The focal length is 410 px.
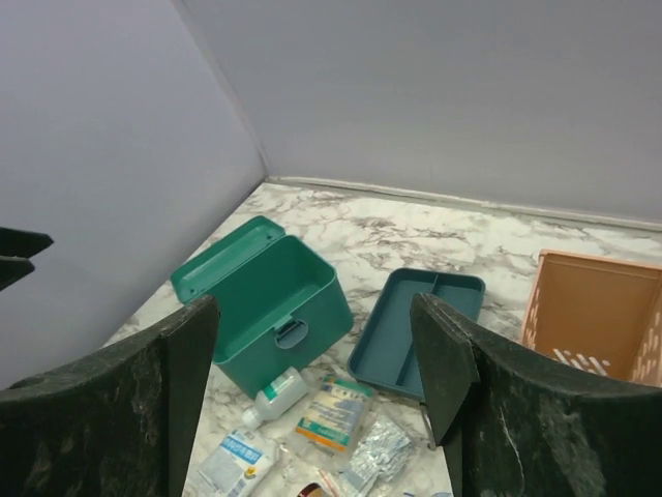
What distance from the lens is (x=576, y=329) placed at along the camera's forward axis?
1.192ft

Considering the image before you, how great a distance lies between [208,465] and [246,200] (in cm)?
66.1

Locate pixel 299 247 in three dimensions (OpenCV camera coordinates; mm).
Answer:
(-58, -4, 703)

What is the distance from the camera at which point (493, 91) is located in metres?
0.64

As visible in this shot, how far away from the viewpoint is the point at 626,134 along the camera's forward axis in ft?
1.89

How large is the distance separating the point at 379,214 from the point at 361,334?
315mm

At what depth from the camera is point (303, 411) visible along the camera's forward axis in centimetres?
58.9

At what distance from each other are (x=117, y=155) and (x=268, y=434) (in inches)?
23.88

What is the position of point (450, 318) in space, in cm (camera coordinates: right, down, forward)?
(3.3, 1.9, 11.3)

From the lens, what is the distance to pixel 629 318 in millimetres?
326

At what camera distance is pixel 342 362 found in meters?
0.63

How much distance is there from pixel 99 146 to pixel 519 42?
29.37 inches

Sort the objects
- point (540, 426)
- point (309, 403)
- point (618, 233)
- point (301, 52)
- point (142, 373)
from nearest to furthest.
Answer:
point (540, 426) → point (142, 373) → point (309, 403) → point (618, 233) → point (301, 52)

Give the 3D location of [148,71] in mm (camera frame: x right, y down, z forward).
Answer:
(-375, -363, 820)

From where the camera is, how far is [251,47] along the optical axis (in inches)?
32.78

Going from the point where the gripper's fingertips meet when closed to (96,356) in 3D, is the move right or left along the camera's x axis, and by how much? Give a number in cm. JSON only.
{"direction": "left", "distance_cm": 4.5}

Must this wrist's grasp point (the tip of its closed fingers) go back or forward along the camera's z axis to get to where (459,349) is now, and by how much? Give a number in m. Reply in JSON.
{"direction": "back", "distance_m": 0.053}

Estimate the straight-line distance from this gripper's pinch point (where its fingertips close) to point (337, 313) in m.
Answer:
0.48

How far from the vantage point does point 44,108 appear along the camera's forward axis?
2.269 feet

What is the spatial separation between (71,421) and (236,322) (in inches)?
26.30

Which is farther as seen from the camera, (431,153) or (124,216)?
(124,216)

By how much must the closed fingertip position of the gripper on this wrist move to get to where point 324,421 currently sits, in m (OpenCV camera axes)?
(-0.005, 0.212, 0.396)

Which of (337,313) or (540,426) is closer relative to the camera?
(540,426)

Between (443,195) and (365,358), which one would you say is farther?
(443,195)

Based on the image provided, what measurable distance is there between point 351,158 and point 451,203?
0.810ft

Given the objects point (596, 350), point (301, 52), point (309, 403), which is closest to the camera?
point (596, 350)

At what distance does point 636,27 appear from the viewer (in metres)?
0.49
